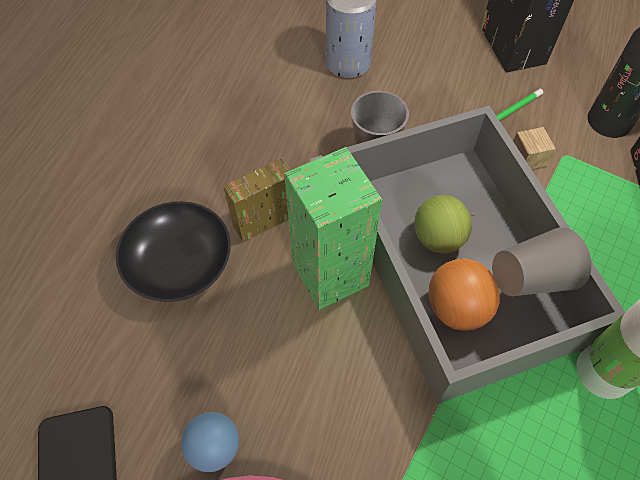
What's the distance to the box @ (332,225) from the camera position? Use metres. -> About 0.555 meters.
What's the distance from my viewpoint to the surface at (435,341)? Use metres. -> About 0.609 meters.
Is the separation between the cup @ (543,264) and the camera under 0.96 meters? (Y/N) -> Y.
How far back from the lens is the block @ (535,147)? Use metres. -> About 0.776 meters.
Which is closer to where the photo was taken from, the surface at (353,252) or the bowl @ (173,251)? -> The surface at (353,252).
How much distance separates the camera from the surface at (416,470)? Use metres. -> About 0.620 meters.
